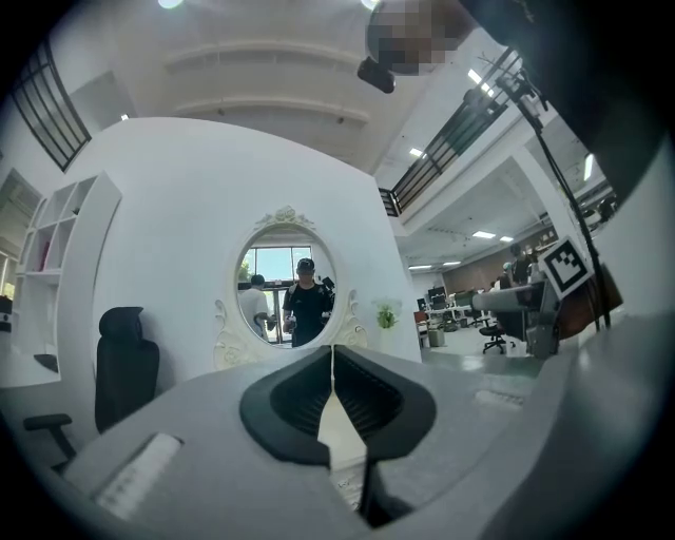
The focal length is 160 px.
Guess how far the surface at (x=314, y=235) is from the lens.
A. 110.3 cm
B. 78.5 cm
B
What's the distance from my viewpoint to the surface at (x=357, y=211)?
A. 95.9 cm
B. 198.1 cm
A
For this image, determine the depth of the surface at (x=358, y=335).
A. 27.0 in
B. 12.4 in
A
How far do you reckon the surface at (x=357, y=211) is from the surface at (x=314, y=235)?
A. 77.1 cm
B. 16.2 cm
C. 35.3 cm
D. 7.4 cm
C
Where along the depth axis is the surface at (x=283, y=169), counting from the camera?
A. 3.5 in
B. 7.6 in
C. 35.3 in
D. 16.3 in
C
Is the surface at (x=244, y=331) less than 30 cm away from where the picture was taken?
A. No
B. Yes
A
